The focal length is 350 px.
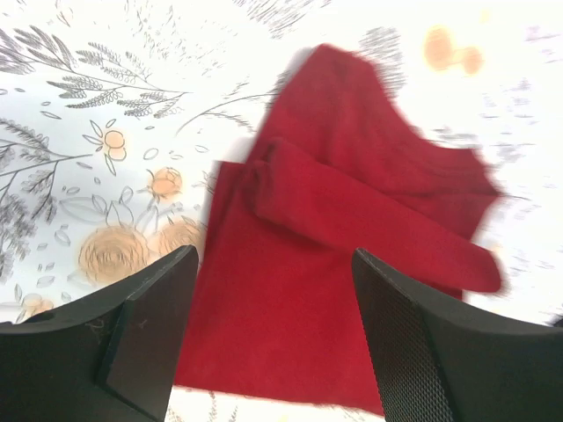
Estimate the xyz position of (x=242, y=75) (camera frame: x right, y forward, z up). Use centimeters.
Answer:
(-2.1, 22.2, 9.0)

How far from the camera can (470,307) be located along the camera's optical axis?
0.084 meters

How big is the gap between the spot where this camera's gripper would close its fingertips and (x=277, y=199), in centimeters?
6.7

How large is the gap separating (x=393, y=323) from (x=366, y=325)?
0.101 feet

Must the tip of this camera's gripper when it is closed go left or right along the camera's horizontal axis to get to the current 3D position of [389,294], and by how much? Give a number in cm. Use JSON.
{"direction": "right", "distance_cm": 3.5}

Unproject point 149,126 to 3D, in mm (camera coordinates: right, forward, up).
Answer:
(-75, 206, 53)

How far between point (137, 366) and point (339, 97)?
0.217 meters

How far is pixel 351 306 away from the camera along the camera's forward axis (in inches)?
10.57

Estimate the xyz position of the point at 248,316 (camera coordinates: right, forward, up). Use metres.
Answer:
(-0.018, 0.232, -0.069)

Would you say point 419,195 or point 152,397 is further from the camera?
point 419,195

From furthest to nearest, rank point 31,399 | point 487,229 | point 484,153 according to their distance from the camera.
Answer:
point 487,229, point 484,153, point 31,399

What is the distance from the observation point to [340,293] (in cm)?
26.2

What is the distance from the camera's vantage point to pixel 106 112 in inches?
7.72

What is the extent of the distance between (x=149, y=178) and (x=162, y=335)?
12.6 centimetres

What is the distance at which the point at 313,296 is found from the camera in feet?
0.829

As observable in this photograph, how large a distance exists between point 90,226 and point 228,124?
0.105 m

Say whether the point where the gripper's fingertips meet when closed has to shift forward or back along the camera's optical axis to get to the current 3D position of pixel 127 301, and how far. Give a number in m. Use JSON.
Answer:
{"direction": "back", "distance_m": 0.062}

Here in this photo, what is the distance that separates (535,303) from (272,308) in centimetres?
36.0

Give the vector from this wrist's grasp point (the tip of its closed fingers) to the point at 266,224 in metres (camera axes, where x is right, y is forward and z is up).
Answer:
(-0.004, 0.078, 0.011)

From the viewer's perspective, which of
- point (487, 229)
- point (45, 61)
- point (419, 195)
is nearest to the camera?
point (45, 61)

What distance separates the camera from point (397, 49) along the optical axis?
26.4 cm

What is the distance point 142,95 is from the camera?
7.94 inches

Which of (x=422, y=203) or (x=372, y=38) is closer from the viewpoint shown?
(x=372, y=38)

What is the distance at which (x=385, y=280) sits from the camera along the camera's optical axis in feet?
0.346

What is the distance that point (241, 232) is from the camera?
22.3 cm

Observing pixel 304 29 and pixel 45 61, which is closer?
pixel 45 61

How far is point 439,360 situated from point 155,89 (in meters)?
0.199
